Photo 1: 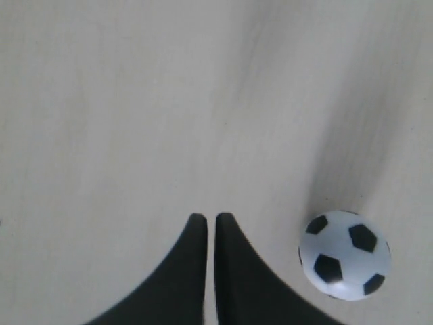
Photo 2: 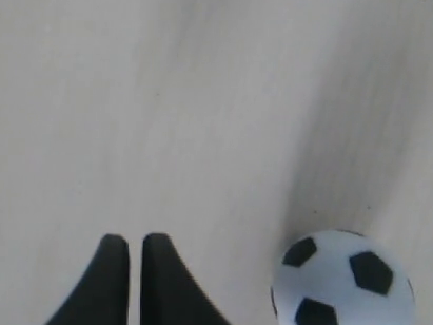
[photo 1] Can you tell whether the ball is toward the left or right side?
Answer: right
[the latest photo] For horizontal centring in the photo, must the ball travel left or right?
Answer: left
